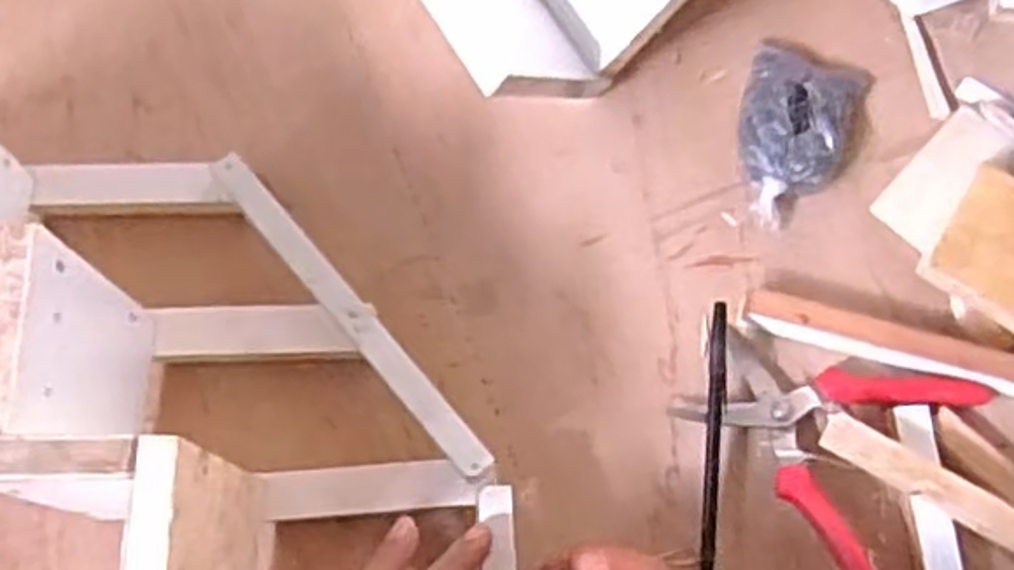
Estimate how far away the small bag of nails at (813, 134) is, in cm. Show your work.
Edges: (819, 57), (767, 225)
Real span ≈ 11.0 cm
Apparent span = sqrt((819 - 767)^2 + (225 - 57)^2) = 176 px
Focal length ≈ 1050 px
Distance from the camera = focal length * real span / apparent span = 1050 * 11.0 / 176 = 65.6 cm
